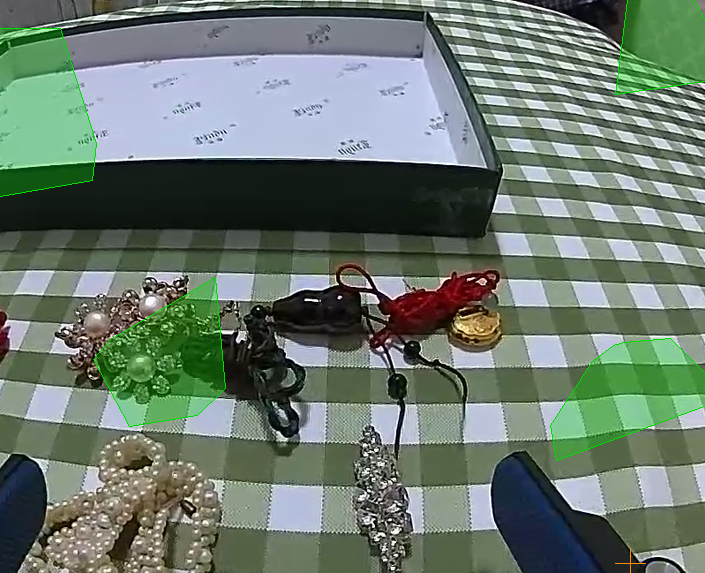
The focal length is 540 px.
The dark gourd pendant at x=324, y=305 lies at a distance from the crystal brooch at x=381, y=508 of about 72mm.
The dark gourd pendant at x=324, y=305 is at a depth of 183mm.
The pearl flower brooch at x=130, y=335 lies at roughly 167mm from the camera.
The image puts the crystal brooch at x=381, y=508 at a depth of 138mm.
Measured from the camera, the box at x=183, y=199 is 212mm away.
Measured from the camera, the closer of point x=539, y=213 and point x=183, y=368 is point x=183, y=368.
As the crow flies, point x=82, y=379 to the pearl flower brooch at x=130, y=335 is 25mm.
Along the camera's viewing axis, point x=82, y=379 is 169mm out.
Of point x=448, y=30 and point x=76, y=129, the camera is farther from point x=448, y=30.
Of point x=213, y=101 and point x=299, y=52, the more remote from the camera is point x=299, y=52.
